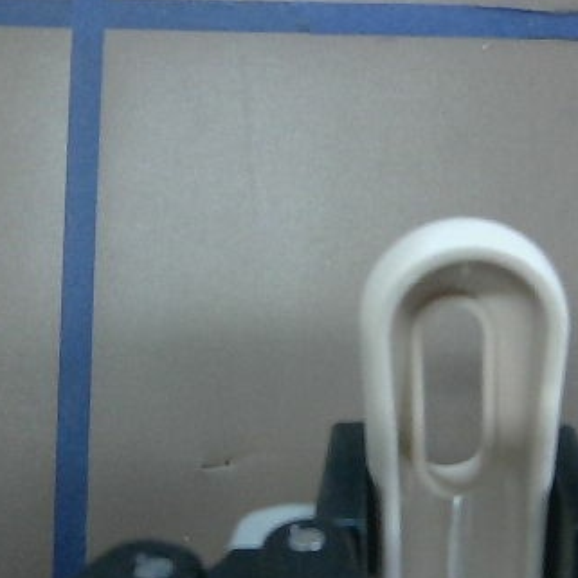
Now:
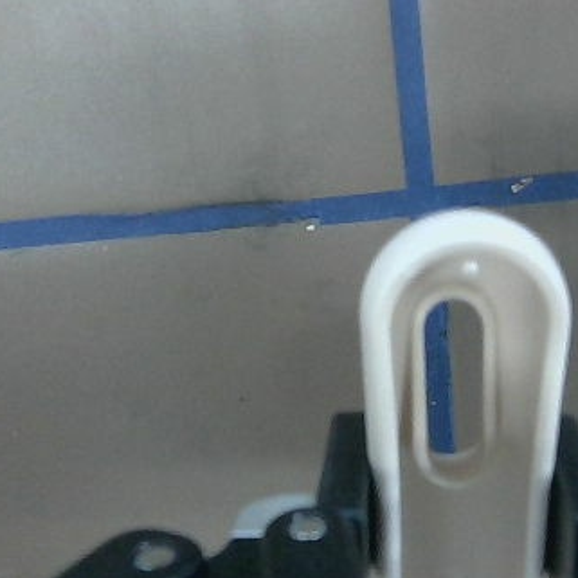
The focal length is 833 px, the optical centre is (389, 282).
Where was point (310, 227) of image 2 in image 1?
out of view
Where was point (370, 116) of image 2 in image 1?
out of view
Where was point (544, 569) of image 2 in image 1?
moved
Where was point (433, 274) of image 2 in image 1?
moved
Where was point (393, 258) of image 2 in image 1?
moved
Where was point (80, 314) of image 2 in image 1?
[439, 119]
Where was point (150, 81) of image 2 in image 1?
out of view
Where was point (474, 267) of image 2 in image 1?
moved
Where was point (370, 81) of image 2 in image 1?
out of view
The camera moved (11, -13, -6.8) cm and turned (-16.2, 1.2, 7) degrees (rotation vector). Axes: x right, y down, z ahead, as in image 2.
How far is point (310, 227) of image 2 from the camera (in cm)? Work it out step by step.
Match in image 1: out of view, so can't triangulate
Depth ≈ 29.0 cm
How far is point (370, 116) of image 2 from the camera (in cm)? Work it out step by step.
Match in image 1: out of view, so can't triangulate
Depth ≈ 28.1 cm
